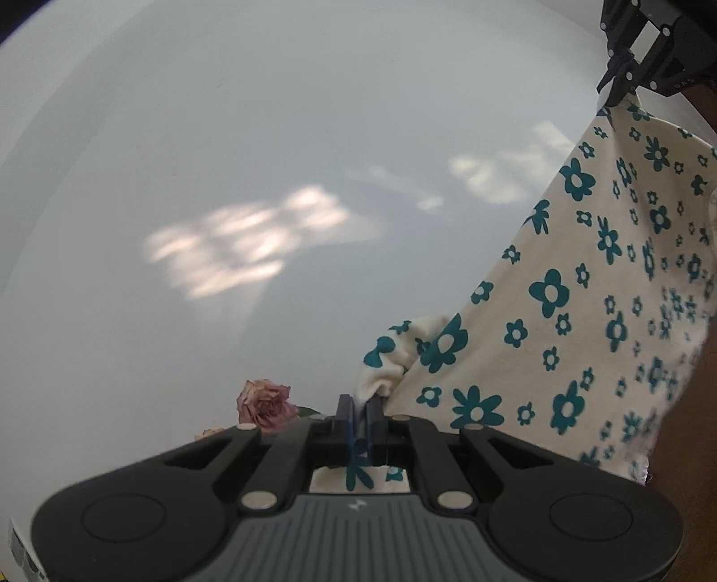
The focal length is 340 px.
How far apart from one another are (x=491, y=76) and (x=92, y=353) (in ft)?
4.77

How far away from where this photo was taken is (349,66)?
78.9cm

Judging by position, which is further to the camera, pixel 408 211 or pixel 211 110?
pixel 211 110

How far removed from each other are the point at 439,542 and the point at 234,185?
2.883 feet

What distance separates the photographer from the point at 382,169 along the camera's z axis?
0.73 metres

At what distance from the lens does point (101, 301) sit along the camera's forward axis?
0.76m

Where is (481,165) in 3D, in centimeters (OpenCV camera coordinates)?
(30.2, -39.0, 71.2)

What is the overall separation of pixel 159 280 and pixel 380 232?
56.9 centimetres

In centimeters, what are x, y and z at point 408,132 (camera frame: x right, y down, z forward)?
(12.9, -48.8, 74.0)

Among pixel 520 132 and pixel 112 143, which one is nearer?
pixel 520 132

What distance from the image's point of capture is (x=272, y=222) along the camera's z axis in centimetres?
73.6

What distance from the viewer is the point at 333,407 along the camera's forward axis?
664mm

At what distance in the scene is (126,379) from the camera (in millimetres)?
719

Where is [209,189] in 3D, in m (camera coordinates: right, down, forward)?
(-0.392, -0.355, 0.766)

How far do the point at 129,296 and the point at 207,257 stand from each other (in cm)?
27.2

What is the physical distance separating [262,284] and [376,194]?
0.33 m

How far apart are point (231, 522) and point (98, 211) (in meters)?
1.20

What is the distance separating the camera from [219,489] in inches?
2.58

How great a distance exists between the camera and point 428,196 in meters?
0.71

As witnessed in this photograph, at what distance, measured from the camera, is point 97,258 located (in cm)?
78.2

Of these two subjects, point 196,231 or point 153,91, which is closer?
point 196,231
